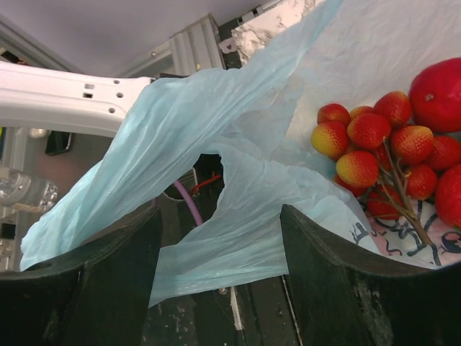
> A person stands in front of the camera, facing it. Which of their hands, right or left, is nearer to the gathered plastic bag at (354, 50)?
Left
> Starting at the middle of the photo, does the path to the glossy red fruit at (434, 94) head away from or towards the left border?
Away from
